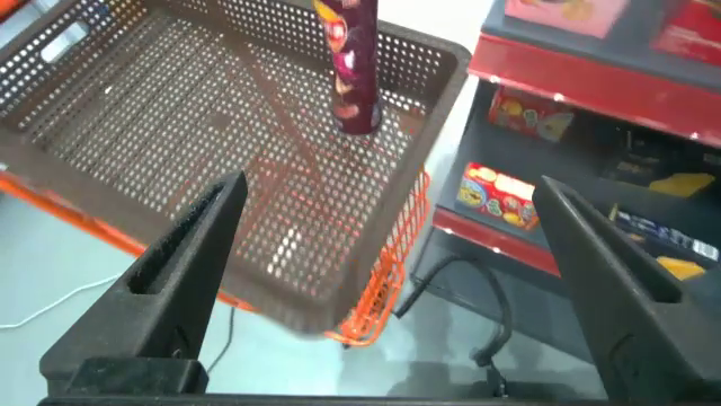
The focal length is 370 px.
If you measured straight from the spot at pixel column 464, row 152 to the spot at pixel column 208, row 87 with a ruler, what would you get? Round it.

47 cm

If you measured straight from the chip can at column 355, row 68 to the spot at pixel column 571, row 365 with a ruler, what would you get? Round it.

90 cm

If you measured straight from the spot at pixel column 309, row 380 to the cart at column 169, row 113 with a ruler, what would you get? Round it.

70 cm

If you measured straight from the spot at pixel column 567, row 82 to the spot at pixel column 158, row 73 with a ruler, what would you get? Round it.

49 cm

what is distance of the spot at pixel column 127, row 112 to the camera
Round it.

47 cm

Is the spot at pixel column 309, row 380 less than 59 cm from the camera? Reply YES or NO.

NO

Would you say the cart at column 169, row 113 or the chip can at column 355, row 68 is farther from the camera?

the cart

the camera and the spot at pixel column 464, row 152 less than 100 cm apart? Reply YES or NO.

YES

